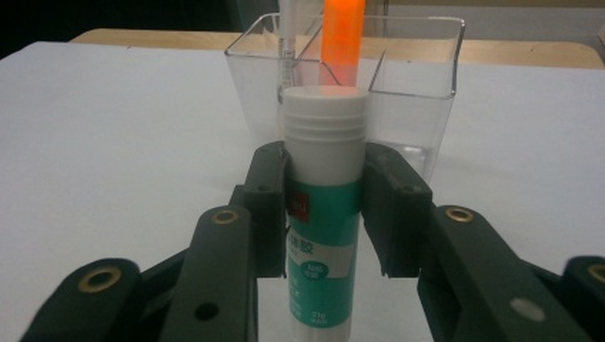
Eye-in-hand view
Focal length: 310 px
Prompt: Can you tell me which is farther away, point 264,96 or the glue stick at 324,214?
Response: point 264,96

Prompt: distance from camera to point 502,16? A rough figure will do. Spell it out.
Response: one hundred eighty centimetres

Prompt: Length of the straight line joining the glue stick at 324,214 and the orange marker at 343,43? A rough figure will do. Spell it out.
Response: thirteen centimetres

Prompt: Straight-line distance, point 204,84 to the white pen at 288,27? A rough figure will do. Spell it out.
Response: nineteen centimetres

Prompt: between the white pen at 288,27 and point 204,84 which is further from camera
Response: point 204,84

Prompt: Find the distance between point 303,309 and the camera. A rough figure will do. Spell it out.
Response: eleven centimetres

Prompt: If I'm looking through this camera, how far away is point 199,157? A rough figure will do. Spell it out.
Response: twenty-seven centimetres

